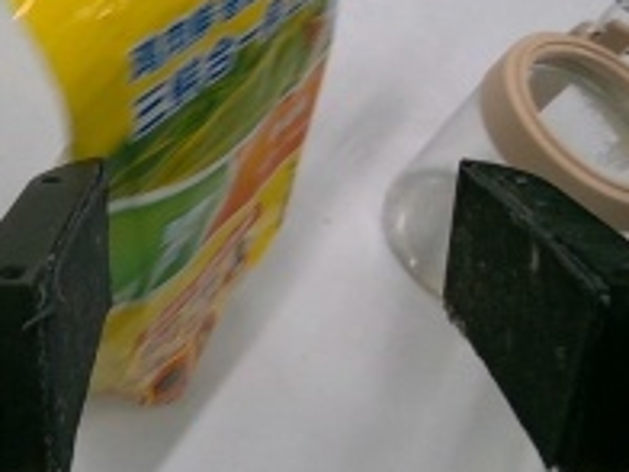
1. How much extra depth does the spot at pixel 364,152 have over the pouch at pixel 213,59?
Approx. 20.8 cm
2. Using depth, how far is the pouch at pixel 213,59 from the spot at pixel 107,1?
Approx. 2.6 cm
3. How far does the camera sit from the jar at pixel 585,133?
Approx. 30.5 cm
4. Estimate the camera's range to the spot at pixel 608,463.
Approx. 8.3 cm
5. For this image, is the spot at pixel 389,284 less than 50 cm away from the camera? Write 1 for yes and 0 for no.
1
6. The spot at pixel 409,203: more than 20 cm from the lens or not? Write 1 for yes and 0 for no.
1
